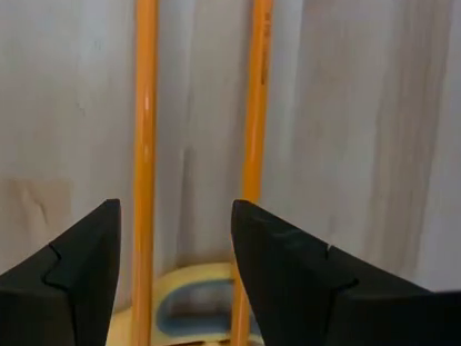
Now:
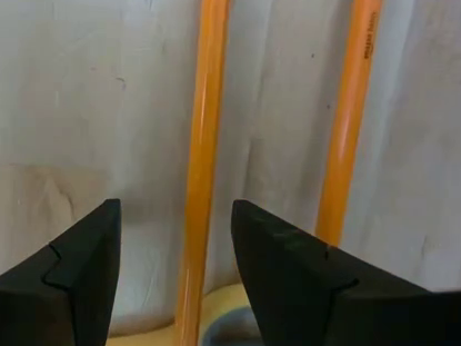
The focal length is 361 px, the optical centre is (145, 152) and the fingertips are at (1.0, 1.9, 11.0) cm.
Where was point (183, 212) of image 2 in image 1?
[132, 211]
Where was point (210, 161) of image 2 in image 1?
[151, 166]
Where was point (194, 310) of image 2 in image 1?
[147, 293]
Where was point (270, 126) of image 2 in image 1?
[198, 136]
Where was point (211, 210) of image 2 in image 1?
[154, 208]
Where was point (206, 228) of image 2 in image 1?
[151, 224]
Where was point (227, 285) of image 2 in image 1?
[174, 269]
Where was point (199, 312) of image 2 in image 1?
[150, 294]
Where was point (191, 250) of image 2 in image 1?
[141, 243]
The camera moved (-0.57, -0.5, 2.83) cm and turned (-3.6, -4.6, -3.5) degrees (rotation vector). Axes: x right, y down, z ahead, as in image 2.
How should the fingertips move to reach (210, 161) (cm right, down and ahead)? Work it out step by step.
Match in image 1: (151, 166)
Lens distortion: small
With the camera's turn undone = (151, 166) rotated by (3.6, 4.6, 3.5) degrees = (180, 145)
Shift in x = 180 - 210 = -30 px
Pixels from centre = 180 - 145 = 35 px
Depth = (focal length * move right - pixels from centre * move ahead) / shift = (361 * (-0.57) - 35 * 2.83) / (-30) = (-205.77 - 99.05) / (-30) = -304.82 / (-30) = 10.2 cm
Right of the camera = (x - centre x) * depth / focal length = (210 - 145) * 10.2 / 361 = 1.8 cm
Down from the camera = (y - centre y) * depth / focal length = (161 - 152) * 10.2 / 361 = 0.3 cm
Offset = (right, down, depth) - fingertips = (1.8, 0.3, 10.2) - (1.0, 1.9, 11.0) = (0.8, -1.6, -0.8) cm
Would the fingertips close on that exact spot? maybe
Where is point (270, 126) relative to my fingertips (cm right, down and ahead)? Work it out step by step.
Match in image 1: (198, 136)
Lens distortion: small
With the camera's turn undone = (198, 136) rotated by (3.6, 4.6, 3.5) degrees = (230, 117)
Shift in x = 230 - 270 = -40 px
Pixels from centre = 230 - 145 = 85 px
Depth = (focal length * move right - pixels from centre * move ahead) / shift = (361 * (-0.57) - 85 * 2.83) / (-40) = (-205.77 - 240.55) / (-40) = -446.32 / (-40) = 11.2 cm
Right of the camera = (x - centre x) * depth / focal length = (270 - 145) * 11.2 / 361 = 3.9 cm
Down from the camera = (y - centre y) * depth / focal length = (126 - 152) * 11.2 / 361 = -0.8 cm
Offset = (right, down, depth) - fingertips = (3.9, -0.8, 11.2) - (1.0, 1.9, 11.0) = (2.9, -2.7, 0.2) cm
Would the fingertips close on that exact spot? no
